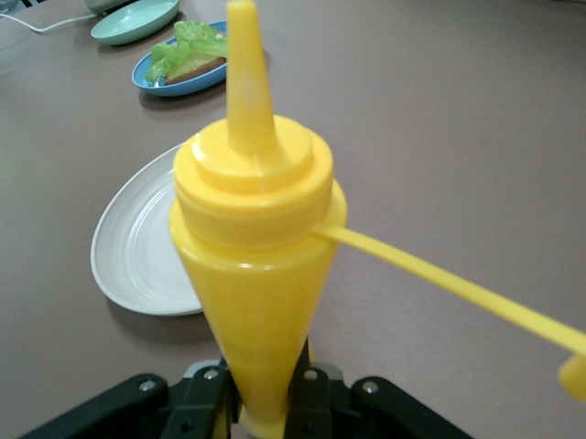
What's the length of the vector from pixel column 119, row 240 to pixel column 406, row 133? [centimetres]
27.0cm
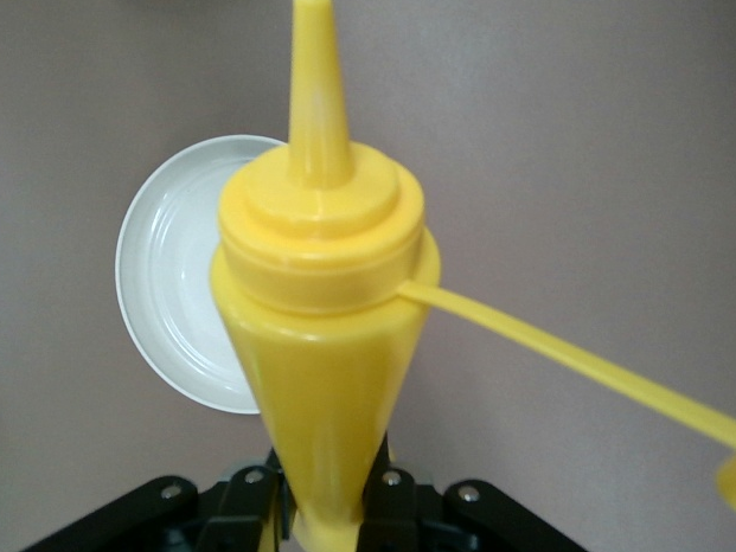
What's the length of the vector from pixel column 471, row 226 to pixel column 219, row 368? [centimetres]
21.4cm
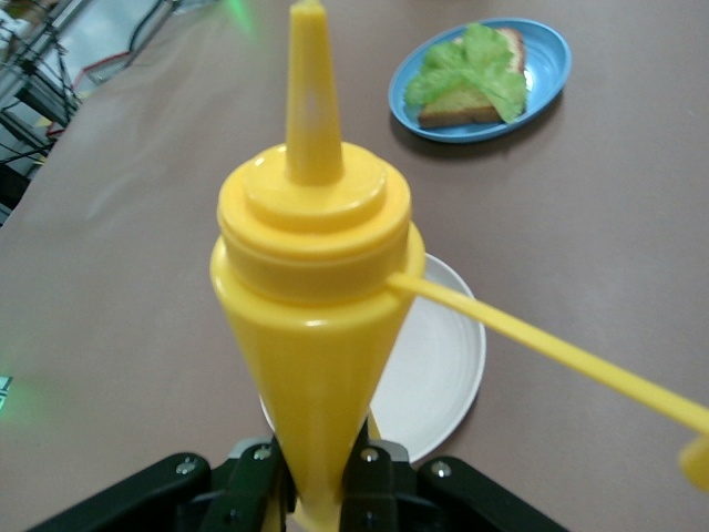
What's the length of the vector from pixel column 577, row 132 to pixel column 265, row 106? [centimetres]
43.1cm
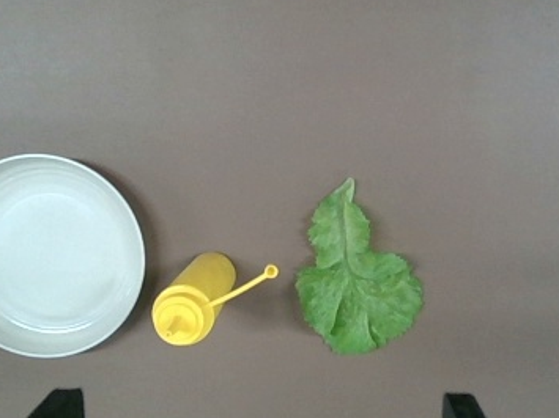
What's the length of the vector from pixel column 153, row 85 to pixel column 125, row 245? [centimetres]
15.8cm
